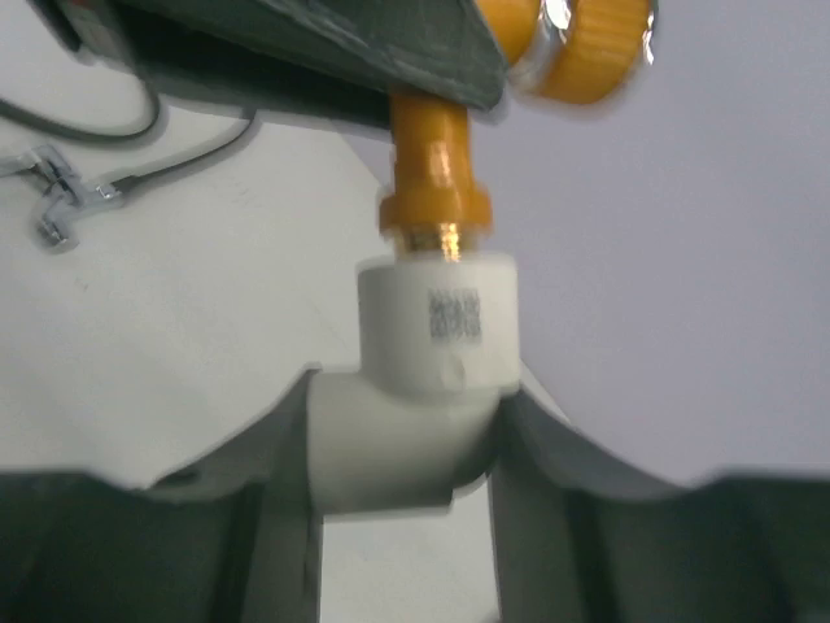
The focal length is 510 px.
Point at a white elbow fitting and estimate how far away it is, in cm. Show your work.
Location: (398, 427)
Edges: (408, 258), (418, 507)
Span in the image = sqrt((418 - 408)^2 + (507 - 258)^2) = 249 px
Actual span: about 5.7 cm
Depth = focal length * actual span / span in the image = 510 * 5.7 / 249 = 11.7 cm
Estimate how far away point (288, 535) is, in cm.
6.8
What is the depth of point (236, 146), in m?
0.558
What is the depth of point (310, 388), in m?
0.119
